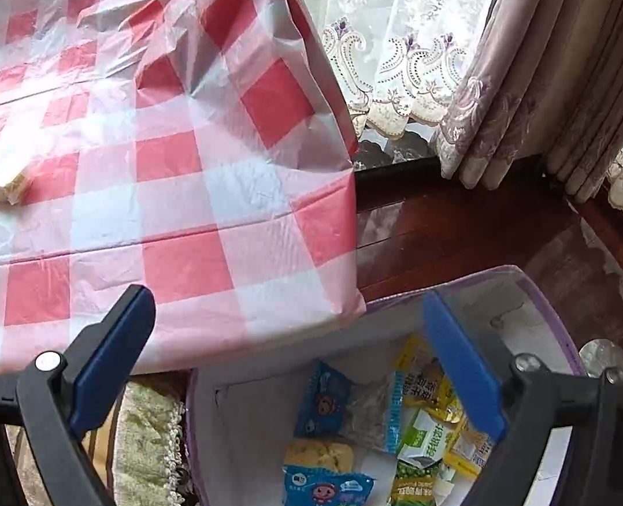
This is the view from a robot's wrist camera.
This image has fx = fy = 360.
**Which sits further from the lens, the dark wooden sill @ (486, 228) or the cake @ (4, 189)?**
The dark wooden sill, by depth.

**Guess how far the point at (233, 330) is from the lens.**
Close to 8.2 inches.

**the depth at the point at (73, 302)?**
That's 7.7 inches.

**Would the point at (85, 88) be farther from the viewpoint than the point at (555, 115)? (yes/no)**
No.

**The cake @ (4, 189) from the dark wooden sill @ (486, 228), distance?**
roughly 52.7 inches

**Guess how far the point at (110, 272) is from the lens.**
8.4 inches from the camera.

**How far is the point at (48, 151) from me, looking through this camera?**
Depth: 10.2 inches.

